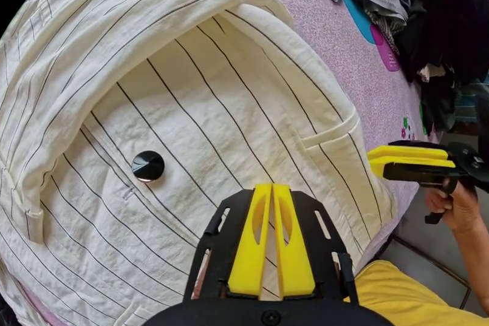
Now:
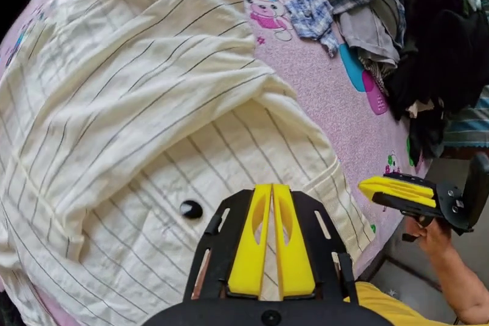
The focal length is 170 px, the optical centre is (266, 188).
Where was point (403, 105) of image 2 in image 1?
[414, 67]
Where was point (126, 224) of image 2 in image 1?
[84, 190]
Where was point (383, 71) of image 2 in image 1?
[392, 28]
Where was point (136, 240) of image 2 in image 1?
[97, 210]
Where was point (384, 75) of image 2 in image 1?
[394, 32]
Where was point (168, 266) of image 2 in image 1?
[136, 246]
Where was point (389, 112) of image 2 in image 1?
[400, 71]
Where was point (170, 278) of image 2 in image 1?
[141, 262]
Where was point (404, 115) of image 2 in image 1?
[416, 79]
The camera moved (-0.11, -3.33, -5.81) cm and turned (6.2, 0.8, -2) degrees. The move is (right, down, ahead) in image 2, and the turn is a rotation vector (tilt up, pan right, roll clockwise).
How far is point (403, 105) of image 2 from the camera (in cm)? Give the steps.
Match in image 1: (414, 67)
Lens distortion: too large to triangulate
Depth: about 35.7 cm
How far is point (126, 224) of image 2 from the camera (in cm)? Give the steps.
Match in image 1: (84, 190)
Lens distortion: too large to triangulate
Depth: about 14.5 cm
